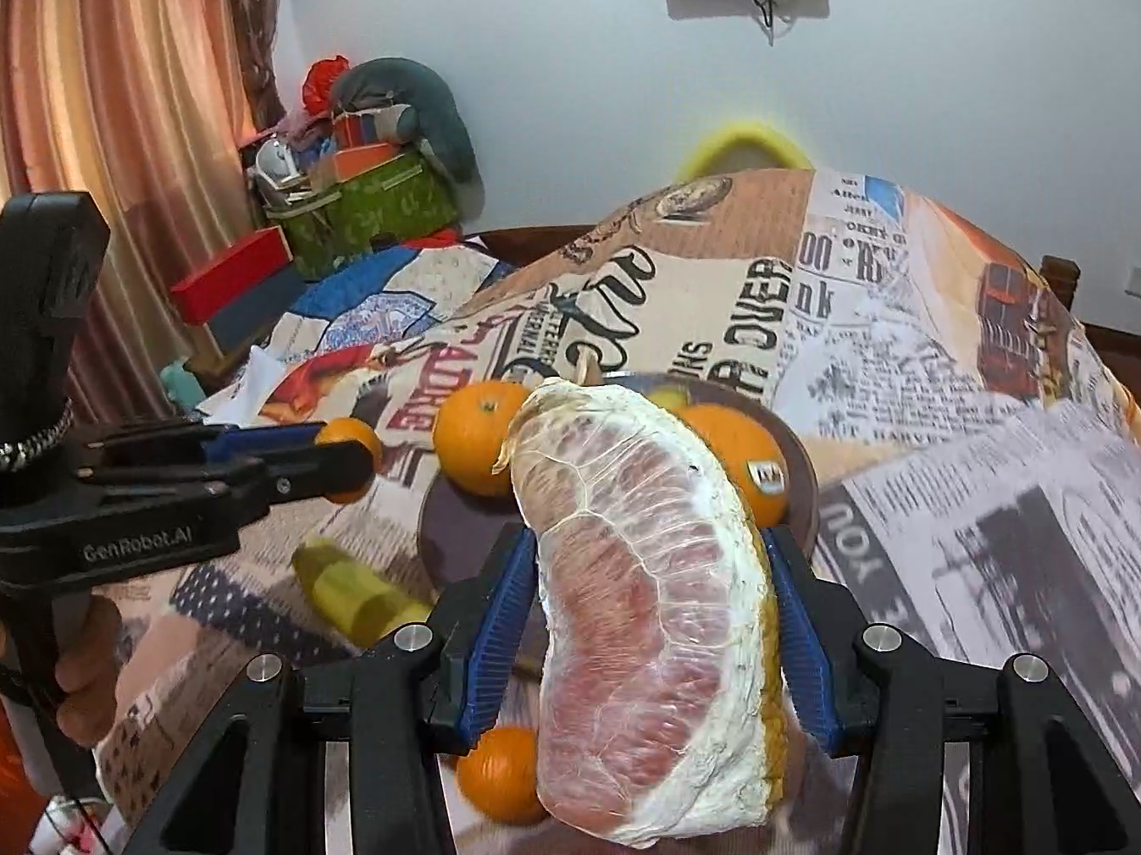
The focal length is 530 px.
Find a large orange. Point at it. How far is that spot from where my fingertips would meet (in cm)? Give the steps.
Where the fingertips would meet: at (646, 555), depth ≈ 12.9 cm
Large orange: at (744, 447), depth ≈ 20.5 cm
Ahead = object depth − fingertip depth = 20.5 − 12.9 = 7.6 cm
Right of the fingertips ≈ 3.9 cm
Down from the fingertips ≈ -2.2 cm
Straight-line distance = √(ahead² + right² + down²) = √(7.6² + 3.9² + (-2.2)²) = 8.8 cm
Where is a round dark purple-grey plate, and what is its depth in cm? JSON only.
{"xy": [456, 531], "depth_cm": 24.5}
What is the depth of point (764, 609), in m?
0.094
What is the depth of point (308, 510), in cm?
26.5
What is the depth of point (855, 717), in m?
0.061
